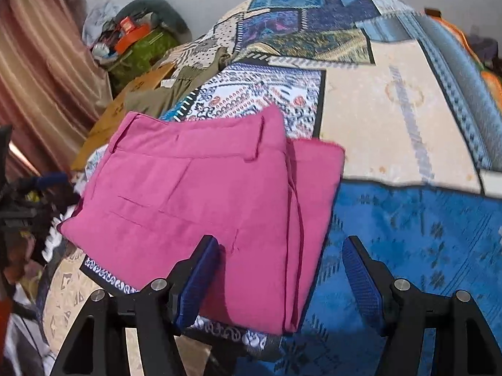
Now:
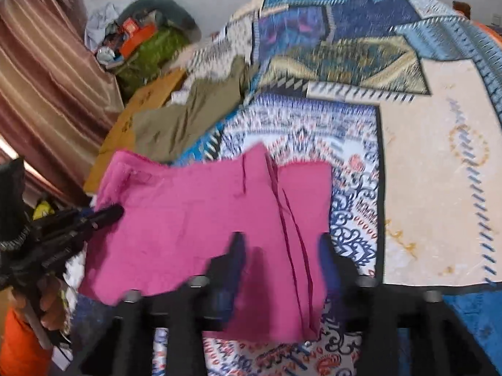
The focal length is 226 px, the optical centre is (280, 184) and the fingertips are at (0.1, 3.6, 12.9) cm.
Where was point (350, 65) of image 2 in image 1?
[308, 46]
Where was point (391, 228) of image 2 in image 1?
[324, 139]
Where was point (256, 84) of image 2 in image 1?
[231, 62]
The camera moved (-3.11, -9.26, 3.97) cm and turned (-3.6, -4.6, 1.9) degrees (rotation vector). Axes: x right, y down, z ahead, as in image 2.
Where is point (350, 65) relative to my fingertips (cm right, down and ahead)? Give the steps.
Match in image 1: (308, 46)
Lens distortion: too large to triangulate
Estimated depth ≈ 26.5 cm
Right of the camera ≈ 9.7 cm
Down from the camera ≈ -16.3 cm
From the fingertips = (right, down, depth) − fingertips = (9.7, -16.3, 26.5) − (0.1, 3.6, 12.9) = (9.6, -19.9, 13.6) cm
If I closed now, would that point be between the fingertips? no
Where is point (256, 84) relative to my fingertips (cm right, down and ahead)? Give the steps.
Match in image 1: (231, 62)
Lens distortion: too large to triangulate
Estimated depth ≈ 30.4 cm
Right of the camera ≈ -3.5 cm
Down from the camera ≈ -14.6 cm
From the fingertips = (right, down, depth) − fingertips = (-3.5, -14.6, 30.4) − (0.1, 3.6, 12.9) = (-3.6, -18.2, 17.5) cm
If I closed now, would that point be between the fingertips? no
